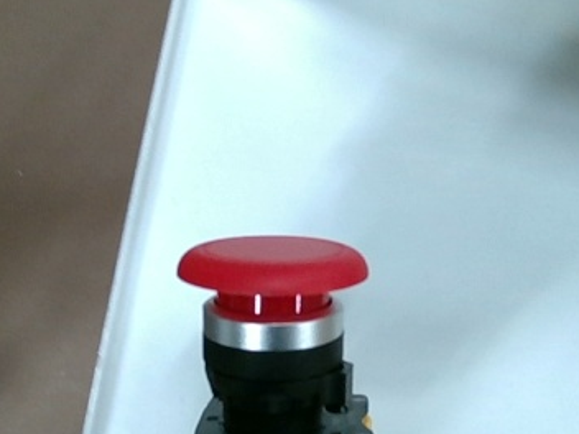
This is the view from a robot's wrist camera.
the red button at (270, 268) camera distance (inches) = 5.1
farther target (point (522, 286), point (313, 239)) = point (522, 286)
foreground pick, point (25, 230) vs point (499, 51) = point (499, 51)
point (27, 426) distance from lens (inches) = 14.5
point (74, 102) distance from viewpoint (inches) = 13.6
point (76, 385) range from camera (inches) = 14.3
